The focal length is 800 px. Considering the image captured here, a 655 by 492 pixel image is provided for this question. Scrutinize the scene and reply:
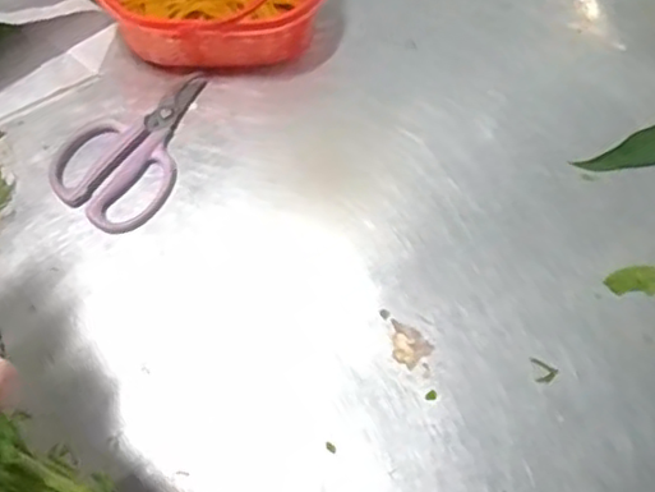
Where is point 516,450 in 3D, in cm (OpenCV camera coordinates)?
(14.0, 15.2, 61.5)

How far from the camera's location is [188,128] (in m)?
0.68

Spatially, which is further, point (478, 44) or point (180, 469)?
point (478, 44)

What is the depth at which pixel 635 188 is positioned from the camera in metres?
0.69

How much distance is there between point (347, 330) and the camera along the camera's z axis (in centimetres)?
64.5

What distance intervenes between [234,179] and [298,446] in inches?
8.83

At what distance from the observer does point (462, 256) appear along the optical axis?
26.12 inches

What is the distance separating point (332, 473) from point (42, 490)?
325 mm

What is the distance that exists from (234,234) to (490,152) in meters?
0.23

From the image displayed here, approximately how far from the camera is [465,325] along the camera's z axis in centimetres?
64.5

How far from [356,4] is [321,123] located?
4.68 inches

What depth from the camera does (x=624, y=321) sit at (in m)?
0.65

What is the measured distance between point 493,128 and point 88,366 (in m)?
0.39

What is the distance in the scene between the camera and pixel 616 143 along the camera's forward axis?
0.69m

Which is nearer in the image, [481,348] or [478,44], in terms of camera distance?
[481,348]

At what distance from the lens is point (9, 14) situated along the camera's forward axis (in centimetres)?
61.5

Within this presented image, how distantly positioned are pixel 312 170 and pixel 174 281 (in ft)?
0.49

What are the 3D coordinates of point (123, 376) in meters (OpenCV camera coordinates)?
(-0.160, 0.102, 0.621)

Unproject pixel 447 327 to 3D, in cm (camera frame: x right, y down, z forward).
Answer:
(9.4, 6.4, 64.4)

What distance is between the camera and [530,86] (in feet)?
2.32
